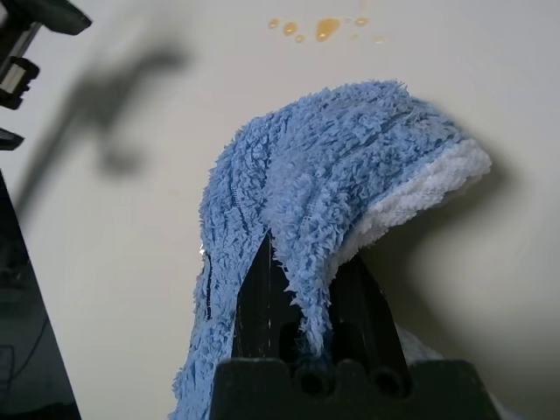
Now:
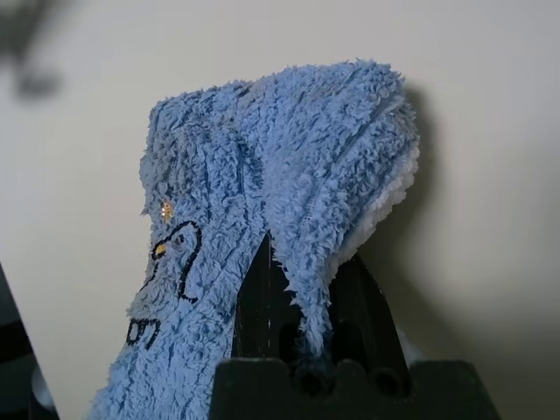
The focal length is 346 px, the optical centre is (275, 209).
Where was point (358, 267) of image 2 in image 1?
on the gripper
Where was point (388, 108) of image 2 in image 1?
moved
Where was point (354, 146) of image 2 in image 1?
moved
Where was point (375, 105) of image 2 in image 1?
moved
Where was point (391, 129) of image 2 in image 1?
moved
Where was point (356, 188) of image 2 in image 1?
moved
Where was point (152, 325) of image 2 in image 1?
hidden
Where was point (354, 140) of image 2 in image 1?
moved
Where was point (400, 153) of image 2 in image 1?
moved
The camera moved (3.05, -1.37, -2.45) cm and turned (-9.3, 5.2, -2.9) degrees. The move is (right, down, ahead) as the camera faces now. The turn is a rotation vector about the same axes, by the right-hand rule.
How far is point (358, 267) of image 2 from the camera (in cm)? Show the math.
Match in image 1: it moves with the camera, so can't triangulate
Depth ≈ 9.1 cm
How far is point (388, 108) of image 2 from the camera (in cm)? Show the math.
Match in image 1: it moved, so can't triangulate
Depth ≈ 9.5 cm
